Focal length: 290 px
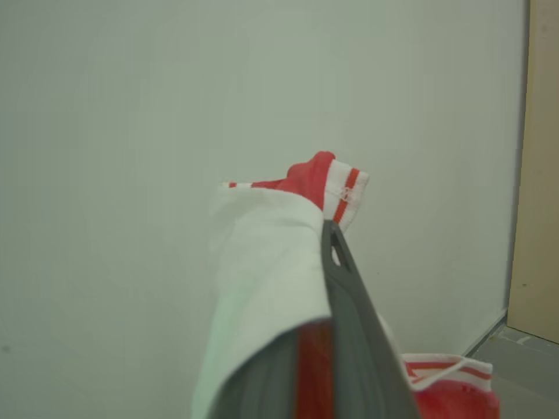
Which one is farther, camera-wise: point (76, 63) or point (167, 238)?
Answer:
point (167, 238)
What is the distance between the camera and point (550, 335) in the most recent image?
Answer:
0.843 meters
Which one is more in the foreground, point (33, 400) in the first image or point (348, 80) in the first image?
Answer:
point (33, 400) in the first image
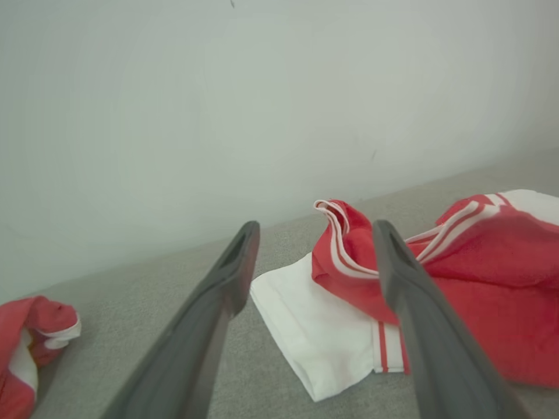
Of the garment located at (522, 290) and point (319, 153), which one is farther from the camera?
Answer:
point (319, 153)
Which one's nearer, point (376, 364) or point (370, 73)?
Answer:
point (376, 364)
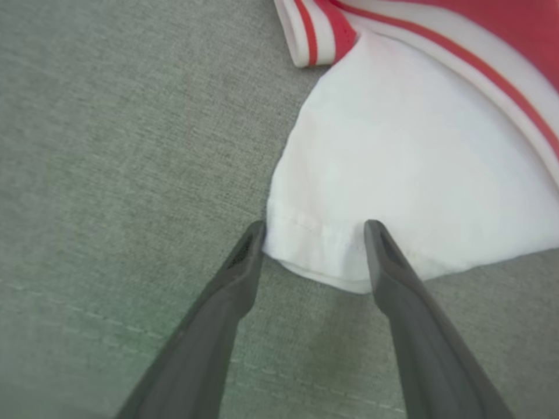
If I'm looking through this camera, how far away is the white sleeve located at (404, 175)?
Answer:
0.110 meters
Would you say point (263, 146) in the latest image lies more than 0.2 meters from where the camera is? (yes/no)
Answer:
no
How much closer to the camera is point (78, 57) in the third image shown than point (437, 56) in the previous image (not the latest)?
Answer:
0.316 meters
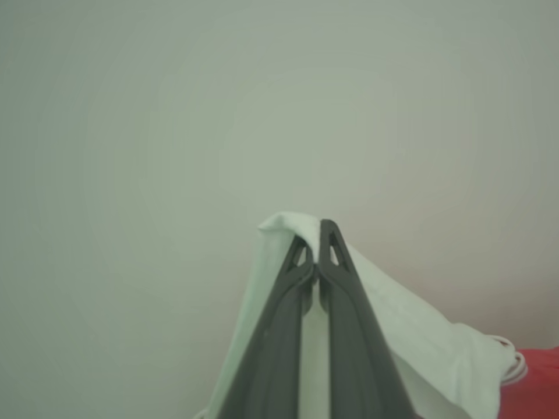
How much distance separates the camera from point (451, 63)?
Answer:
0.277 meters
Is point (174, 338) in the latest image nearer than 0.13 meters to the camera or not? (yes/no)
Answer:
no
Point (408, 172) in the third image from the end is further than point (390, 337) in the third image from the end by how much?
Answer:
0.324 meters
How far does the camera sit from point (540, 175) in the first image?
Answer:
0.813 meters
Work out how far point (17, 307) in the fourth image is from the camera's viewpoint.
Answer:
0.233 meters
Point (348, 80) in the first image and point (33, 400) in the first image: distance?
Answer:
0.623 meters
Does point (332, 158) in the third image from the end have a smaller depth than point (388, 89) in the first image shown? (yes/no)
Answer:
yes
